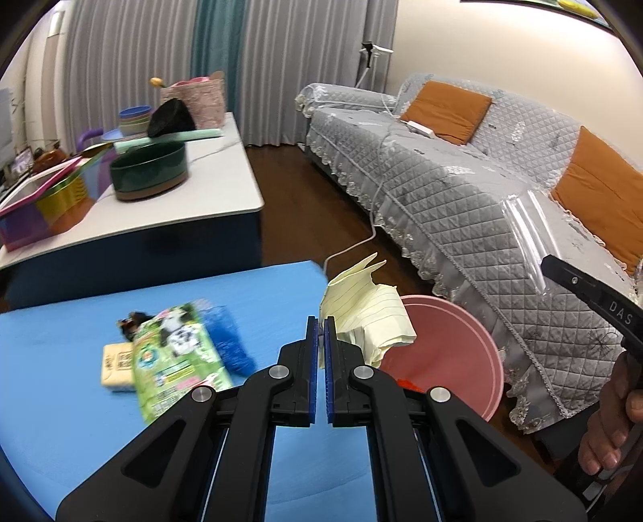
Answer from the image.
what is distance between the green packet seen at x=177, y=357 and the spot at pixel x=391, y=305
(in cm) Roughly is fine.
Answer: Approximately 19 cm.
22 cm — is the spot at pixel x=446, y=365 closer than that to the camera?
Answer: No.
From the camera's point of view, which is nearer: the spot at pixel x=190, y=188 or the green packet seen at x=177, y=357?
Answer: I'd say the green packet seen at x=177, y=357.
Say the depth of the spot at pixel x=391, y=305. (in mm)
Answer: I'd say 134 mm.
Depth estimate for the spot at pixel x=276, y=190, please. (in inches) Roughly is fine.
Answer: Close to 51 in.
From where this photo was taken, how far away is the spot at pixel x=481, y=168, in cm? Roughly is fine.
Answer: 69 cm.
